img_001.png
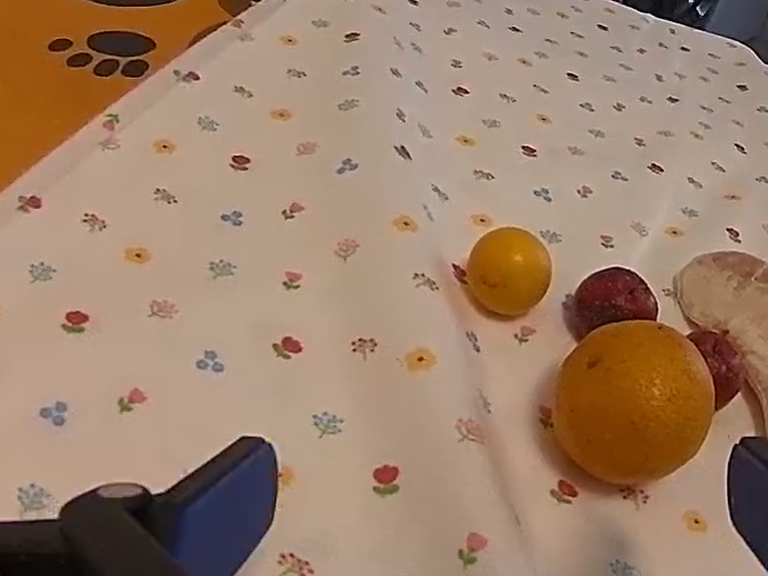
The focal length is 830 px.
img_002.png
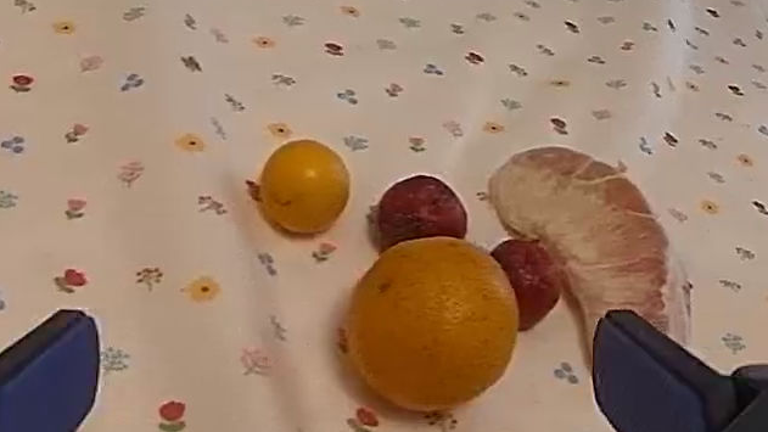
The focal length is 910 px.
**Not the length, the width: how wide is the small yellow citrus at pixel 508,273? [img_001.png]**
Just about 2.7 centimetres.

